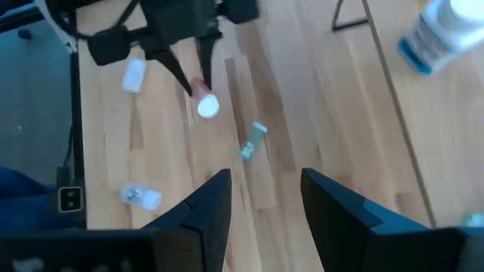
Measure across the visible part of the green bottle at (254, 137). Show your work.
Real size ≈ 6.9 cm
Edges: (244, 160), (261, 124)
Size in the image = √((261 − 244)² + (160 − 124)²) = 40 px
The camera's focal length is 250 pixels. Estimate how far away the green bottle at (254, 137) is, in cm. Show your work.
Distance = focal length × real size / size in the image = 250 × 6.9 / 40 = 43.1 cm
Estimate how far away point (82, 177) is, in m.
0.475
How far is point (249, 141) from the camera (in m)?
0.426
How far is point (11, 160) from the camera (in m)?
1.350
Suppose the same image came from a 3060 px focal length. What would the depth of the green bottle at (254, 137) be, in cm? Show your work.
Distance = focal length × real size / size in the image = 3060 × 6.9 / 40 = 527.9 cm
